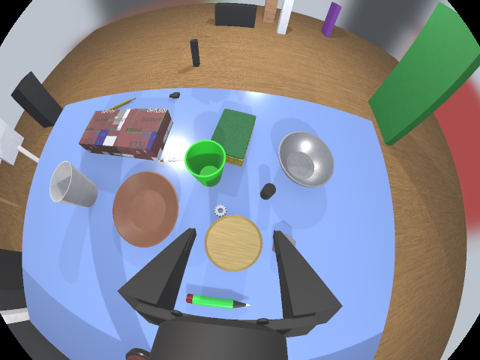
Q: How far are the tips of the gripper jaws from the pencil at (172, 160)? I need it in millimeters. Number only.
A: 265
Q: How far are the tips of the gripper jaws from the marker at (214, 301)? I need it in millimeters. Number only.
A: 213
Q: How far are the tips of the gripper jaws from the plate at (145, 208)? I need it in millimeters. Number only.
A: 257
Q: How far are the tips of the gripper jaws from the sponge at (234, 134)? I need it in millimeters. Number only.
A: 244
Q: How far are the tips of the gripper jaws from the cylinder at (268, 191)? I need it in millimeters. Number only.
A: 184
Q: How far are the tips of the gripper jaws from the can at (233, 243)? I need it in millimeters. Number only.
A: 79
